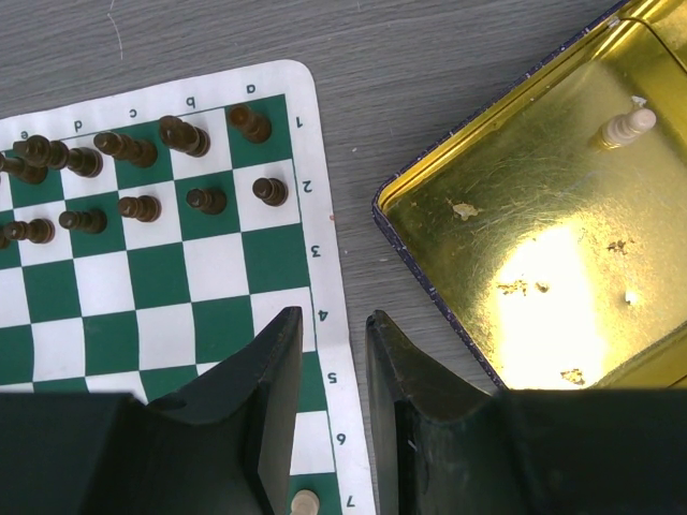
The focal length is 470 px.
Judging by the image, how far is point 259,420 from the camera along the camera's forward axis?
7.3 centimetres

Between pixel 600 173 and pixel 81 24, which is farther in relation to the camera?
pixel 81 24

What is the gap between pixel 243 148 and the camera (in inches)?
10.61

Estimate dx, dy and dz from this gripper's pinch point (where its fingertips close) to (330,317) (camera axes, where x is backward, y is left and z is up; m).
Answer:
(-0.116, 0.004, -0.014)

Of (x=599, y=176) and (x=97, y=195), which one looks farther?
(x=97, y=195)

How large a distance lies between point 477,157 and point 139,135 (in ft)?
0.648

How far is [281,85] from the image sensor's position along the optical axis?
0.265 m

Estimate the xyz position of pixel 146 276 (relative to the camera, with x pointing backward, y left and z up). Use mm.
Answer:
(-280, 119, -11)

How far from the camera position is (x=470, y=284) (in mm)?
252

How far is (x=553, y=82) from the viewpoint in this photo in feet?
0.796

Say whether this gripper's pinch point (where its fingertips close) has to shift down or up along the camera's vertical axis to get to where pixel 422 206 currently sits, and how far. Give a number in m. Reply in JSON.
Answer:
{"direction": "up", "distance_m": 0.048}

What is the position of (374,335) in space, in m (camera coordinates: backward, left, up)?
(-0.117, -0.008, -0.020)

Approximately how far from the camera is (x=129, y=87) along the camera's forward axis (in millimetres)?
279

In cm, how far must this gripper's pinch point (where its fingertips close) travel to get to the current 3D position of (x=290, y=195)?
13.2

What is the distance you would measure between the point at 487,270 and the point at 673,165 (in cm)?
10.7

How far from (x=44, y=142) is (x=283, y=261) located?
0.457 ft

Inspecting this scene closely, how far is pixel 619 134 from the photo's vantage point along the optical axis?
228 mm

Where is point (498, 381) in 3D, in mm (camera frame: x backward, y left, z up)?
(-205, -69, -55)

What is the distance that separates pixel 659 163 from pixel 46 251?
1.165 ft

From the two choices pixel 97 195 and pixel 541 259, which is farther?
pixel 97 195

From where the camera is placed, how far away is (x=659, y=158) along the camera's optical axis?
0.237 meters

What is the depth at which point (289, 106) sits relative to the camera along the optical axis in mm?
265

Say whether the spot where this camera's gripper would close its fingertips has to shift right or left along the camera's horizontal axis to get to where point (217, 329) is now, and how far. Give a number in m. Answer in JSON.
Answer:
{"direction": "left", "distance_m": 0.071}

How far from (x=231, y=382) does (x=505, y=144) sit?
0.211 meters

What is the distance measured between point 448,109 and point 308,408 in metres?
0.186
